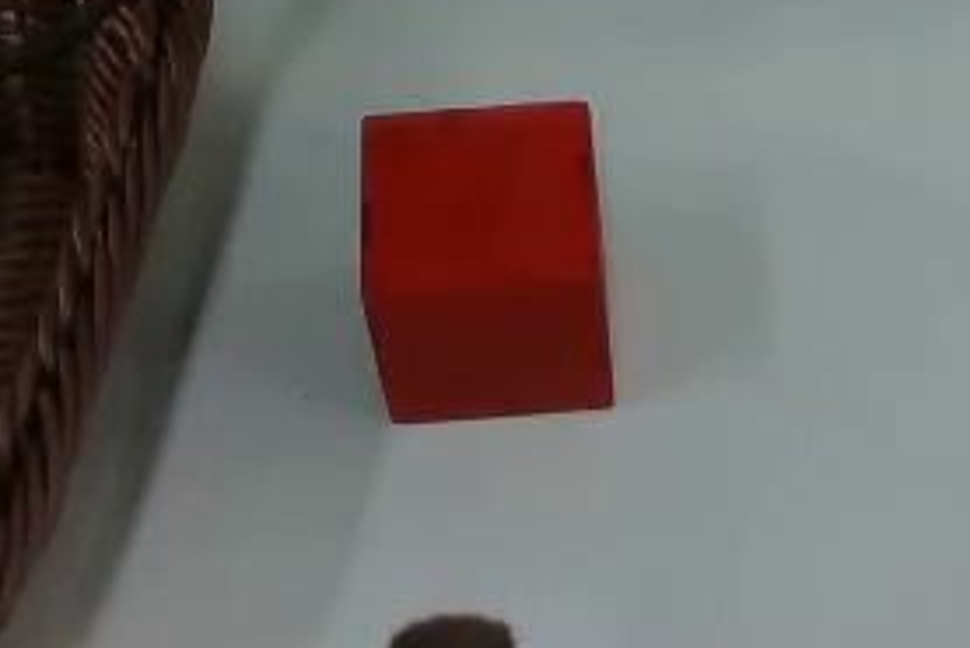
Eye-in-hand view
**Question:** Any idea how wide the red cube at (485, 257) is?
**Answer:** 0.049 m

